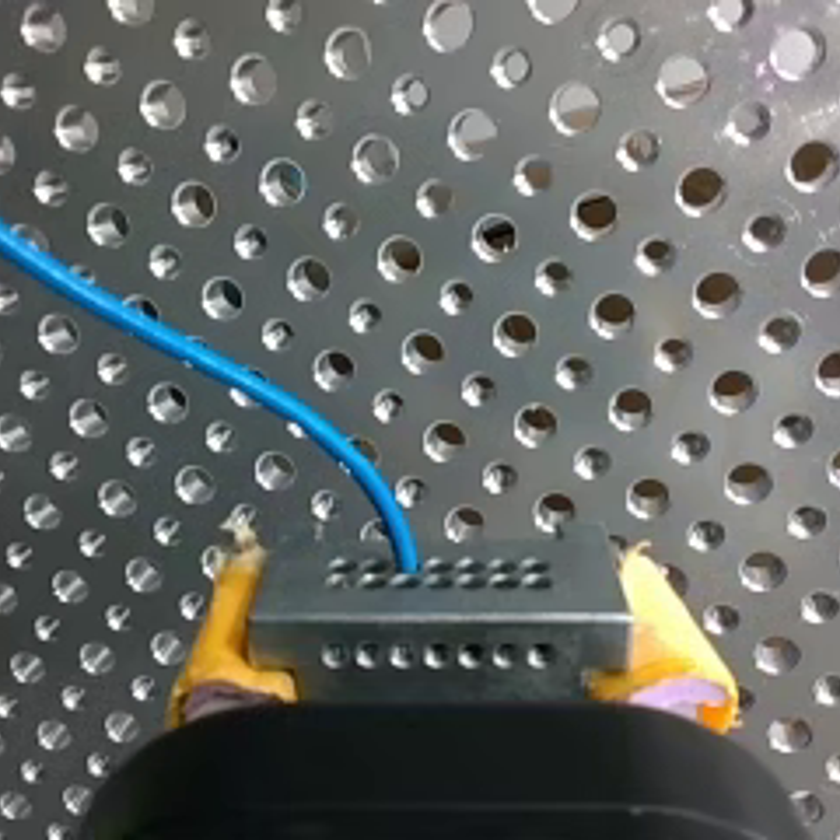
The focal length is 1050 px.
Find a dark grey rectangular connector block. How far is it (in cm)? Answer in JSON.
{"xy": [491, 628], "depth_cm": 10.9}
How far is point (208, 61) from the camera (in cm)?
20.9
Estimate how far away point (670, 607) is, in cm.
12.1
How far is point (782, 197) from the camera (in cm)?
19.8
